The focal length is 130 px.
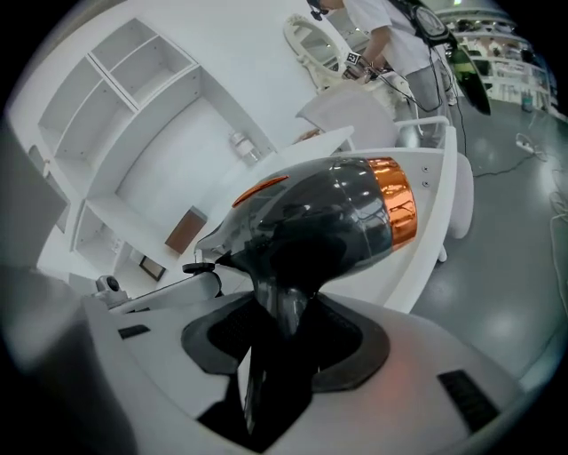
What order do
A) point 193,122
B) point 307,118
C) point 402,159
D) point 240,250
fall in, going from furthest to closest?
point 193,122
point 307,118
point 402,159
point 240,250

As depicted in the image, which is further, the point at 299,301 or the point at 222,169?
the point at 222,169

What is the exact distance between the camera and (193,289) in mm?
94

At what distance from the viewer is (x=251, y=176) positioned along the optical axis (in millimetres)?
522

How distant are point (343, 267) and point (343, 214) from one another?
3.3 cm

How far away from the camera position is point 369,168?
68 mm

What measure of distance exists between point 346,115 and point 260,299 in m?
0.628

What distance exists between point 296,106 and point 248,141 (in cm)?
49.2

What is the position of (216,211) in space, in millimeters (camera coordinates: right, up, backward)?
(-295, 64, -532)

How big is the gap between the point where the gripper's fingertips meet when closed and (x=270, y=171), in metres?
0.364

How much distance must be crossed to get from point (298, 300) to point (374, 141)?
742 millimetres

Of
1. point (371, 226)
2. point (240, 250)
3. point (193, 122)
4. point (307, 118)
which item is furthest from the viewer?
point (193, 122)

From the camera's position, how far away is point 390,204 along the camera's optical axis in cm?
6.2

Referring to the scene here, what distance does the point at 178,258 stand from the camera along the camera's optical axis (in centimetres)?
55.9

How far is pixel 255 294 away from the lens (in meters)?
0.093

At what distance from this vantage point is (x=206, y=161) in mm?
616

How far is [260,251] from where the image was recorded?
0.267 ft

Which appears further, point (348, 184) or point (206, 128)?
point (206, 128)

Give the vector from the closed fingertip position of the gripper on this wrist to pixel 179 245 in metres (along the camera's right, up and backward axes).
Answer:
(-0.477, -0.033, -0.412)

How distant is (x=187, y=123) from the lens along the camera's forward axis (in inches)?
19.72

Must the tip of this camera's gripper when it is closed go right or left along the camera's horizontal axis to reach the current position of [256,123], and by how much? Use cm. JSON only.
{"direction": "left", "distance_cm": 11.2}

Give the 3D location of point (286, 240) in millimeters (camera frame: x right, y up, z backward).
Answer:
(1, -7, -73)

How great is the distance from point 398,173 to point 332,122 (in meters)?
0.483

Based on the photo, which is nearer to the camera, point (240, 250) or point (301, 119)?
point (240, 250)

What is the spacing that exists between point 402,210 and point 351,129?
0.294 metres

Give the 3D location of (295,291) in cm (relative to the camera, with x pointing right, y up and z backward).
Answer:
(0.6, -4.2, -8.3)

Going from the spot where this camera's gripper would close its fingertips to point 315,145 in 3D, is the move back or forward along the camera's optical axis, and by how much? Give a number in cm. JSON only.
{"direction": "forward", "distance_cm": 19.8}
